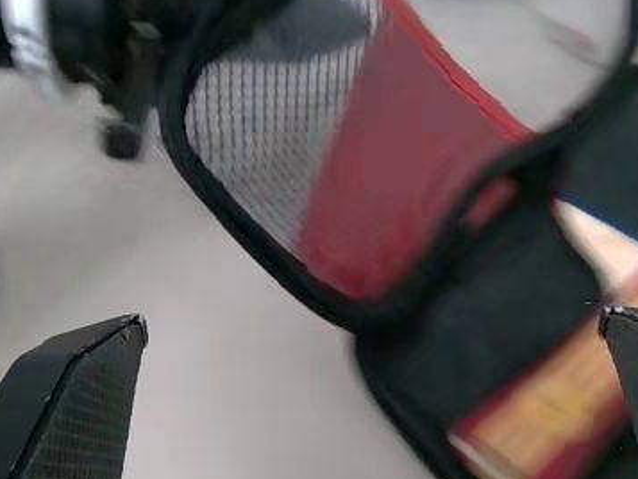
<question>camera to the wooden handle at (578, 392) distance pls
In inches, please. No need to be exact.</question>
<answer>Roughly 9 in.</answer>
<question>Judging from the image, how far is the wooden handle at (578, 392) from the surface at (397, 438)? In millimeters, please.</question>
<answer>Estimated: 73 mm.</answer>
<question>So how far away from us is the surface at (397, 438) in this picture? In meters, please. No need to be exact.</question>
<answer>About 0.27 m.</answer>
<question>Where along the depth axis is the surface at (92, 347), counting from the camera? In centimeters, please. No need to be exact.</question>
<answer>Looks like 8 cm.</answer>
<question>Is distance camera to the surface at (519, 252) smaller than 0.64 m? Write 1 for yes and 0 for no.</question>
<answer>1</answer>
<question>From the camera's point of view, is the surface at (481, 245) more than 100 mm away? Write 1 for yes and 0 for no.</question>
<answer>1</answer>
